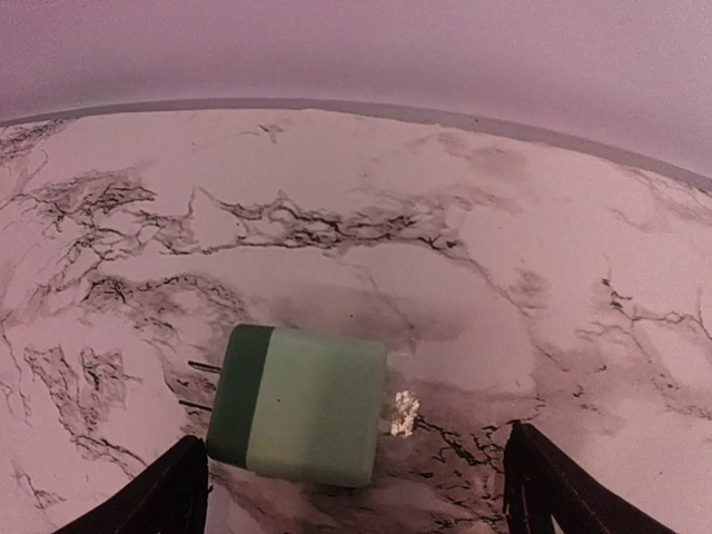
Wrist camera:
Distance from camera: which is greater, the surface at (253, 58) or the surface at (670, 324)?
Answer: surface at (253, 58)
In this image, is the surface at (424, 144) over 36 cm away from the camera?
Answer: no
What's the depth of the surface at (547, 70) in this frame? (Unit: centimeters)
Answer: 16.1
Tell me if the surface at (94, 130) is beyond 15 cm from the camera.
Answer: yes
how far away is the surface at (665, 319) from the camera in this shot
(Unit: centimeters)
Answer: 11.7
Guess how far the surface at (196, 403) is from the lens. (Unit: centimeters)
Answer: 12.1
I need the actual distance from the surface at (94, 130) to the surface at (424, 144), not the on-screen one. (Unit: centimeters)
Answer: 21.3
